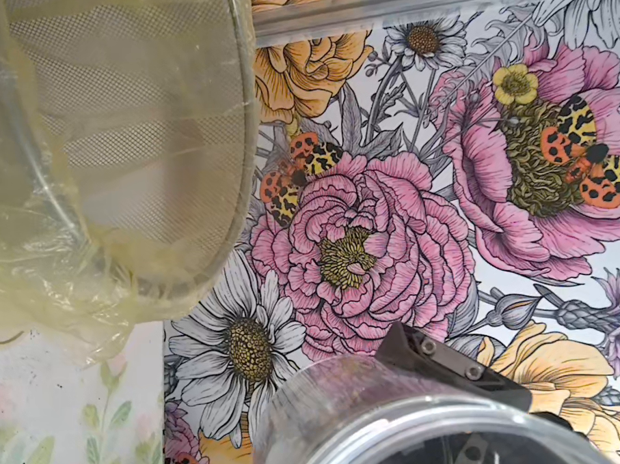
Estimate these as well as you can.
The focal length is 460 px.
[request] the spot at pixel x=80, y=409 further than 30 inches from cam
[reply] No
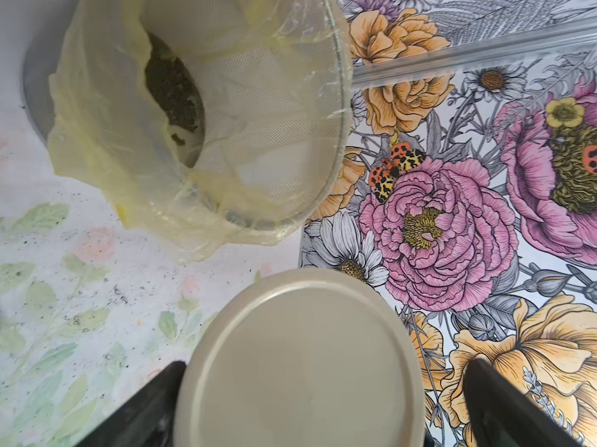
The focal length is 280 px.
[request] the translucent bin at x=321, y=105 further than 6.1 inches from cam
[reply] Yes
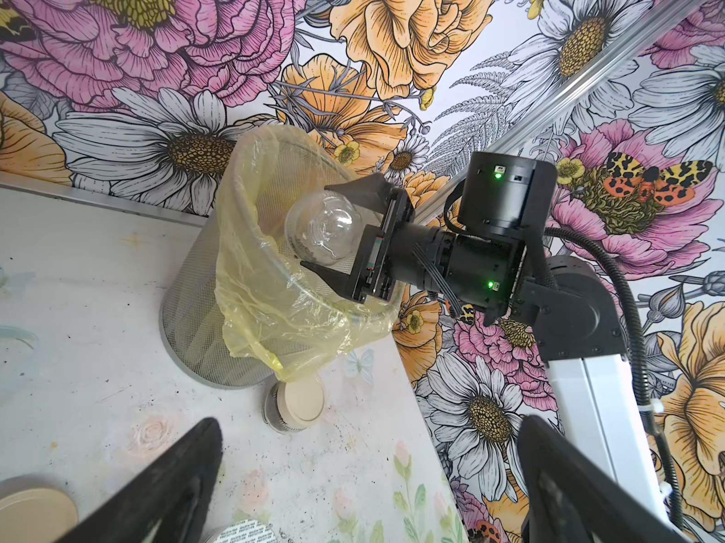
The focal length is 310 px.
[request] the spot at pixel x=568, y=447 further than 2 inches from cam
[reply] Yes
